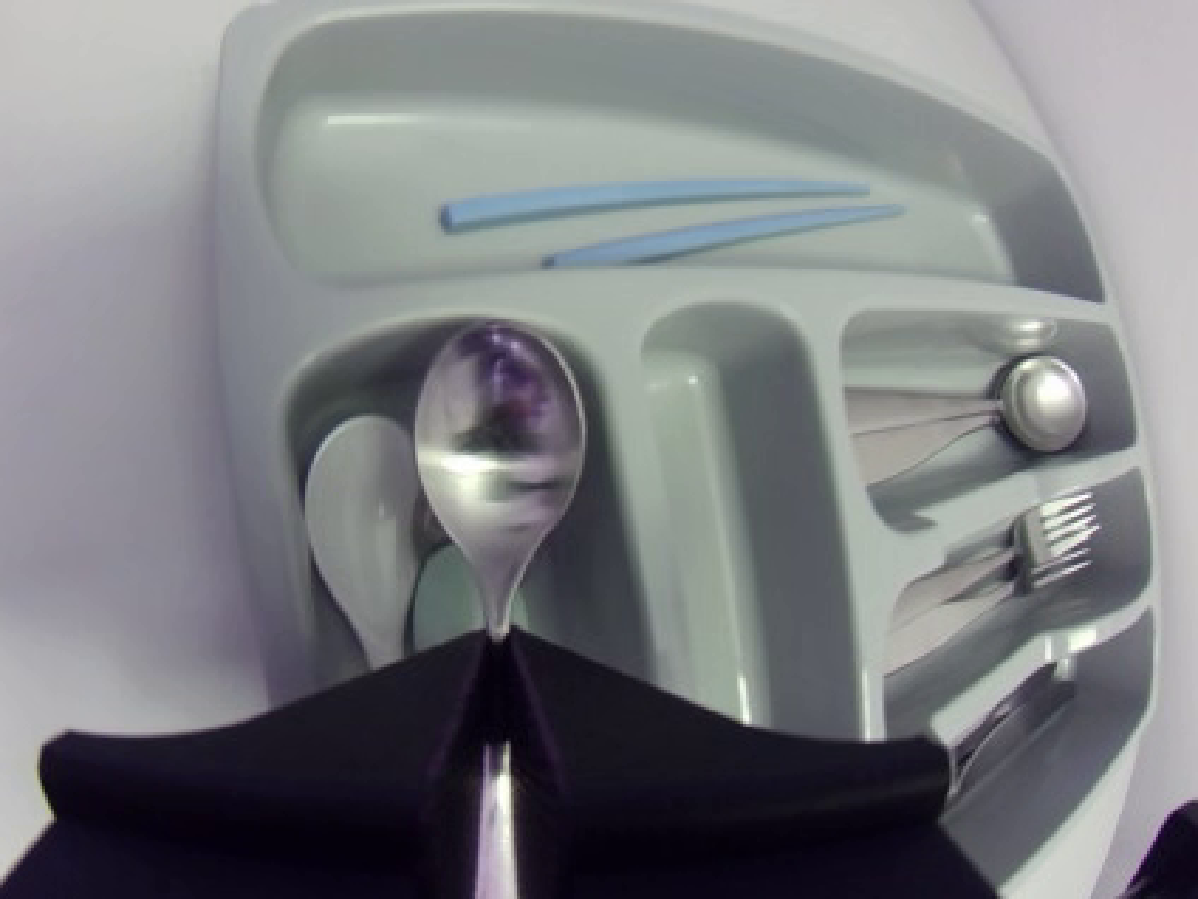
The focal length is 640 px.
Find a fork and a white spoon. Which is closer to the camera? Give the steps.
Fork: at (1055, 530), depth ≈ 20.3 cm
White spoon: at (357, 524), depth ≈ 12.3 cm
Depths: 12.3 < 20.3
Closer: white spoon
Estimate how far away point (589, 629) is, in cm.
12.8
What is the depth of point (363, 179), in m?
0.146
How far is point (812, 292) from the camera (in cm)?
12.8
